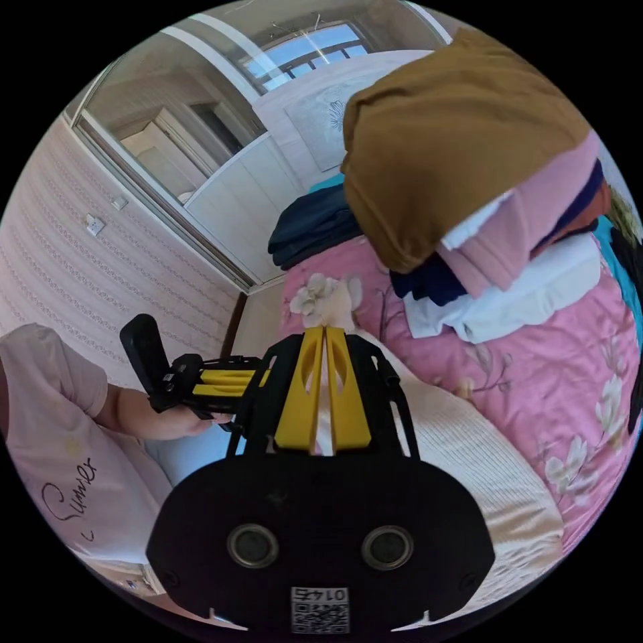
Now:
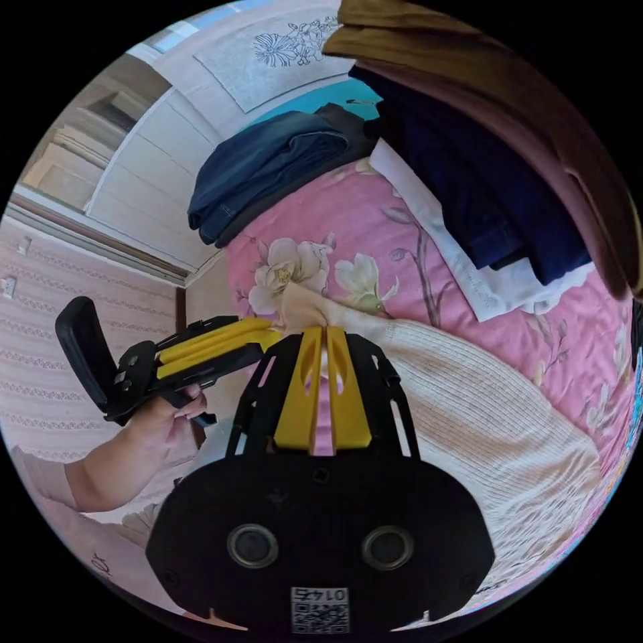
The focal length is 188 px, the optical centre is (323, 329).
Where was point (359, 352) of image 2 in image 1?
on the gripper
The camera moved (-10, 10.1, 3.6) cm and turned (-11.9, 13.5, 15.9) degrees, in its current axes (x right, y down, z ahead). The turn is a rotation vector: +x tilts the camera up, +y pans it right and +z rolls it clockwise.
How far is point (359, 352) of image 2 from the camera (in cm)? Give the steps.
Same point in image 1: it moves with the camera, so can't triangulate
Estimated depth ≈ 9.5 cm
